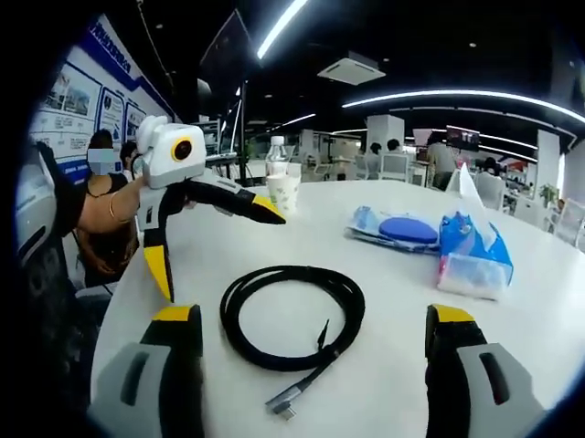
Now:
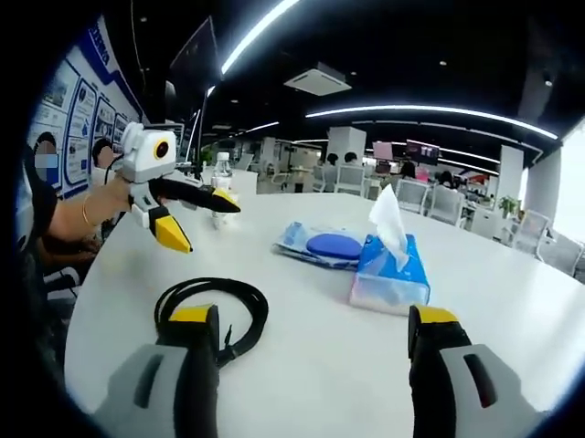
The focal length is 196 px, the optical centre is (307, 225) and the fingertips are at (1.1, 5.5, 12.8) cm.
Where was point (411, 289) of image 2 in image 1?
[495, 270]
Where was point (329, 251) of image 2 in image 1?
[404, 235]
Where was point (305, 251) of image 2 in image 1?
[381, 235]
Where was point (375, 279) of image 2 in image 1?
[465, 260]
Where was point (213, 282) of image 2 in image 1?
[288, 271]
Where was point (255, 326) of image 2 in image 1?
[351, 321]
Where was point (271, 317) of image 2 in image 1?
[365, 307]
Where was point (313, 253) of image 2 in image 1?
[389, 237]
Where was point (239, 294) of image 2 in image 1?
[323, 283]
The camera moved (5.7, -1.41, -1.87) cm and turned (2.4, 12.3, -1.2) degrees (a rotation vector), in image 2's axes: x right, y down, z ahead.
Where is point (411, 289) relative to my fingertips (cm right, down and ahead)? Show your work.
Match in image 1: (495, 270)
Lens distortion: too large to triangulate
Depth by eye ≈ 19.8 cm
Right of the camera ≈ 12.3 cm
Down from the camera ≈ 7.6 cm
From the fingertips = (right, down, depth) - fingertips = (12.3, 7.6, 19.8) - (1.1, 5.5, 12.8) = (11.2, 2.1, 7.0) cm
Between the fingers? no
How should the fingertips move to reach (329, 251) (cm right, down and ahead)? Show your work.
Match in image 1: (404, 235)
Lens distortion: too large to triangulate
Depth by eye ≈ 34.7 cm
Right of the camera = (x - centre x) × depth / focal length = (329 - 307) × 34.7 / 196 = 3.9 cm
Down from the camera = (y - centre y) × depth / focal length = (251 - 225) × 34.7 / 196 = 4.6 cm
From the fingertips = (right, down, depth) - fingertips = (3.9, 4.6, 34.7) - (1.1, 5.5, 12.8) = (2.8, -0.9, 21.9) cm
Between the fingers? no
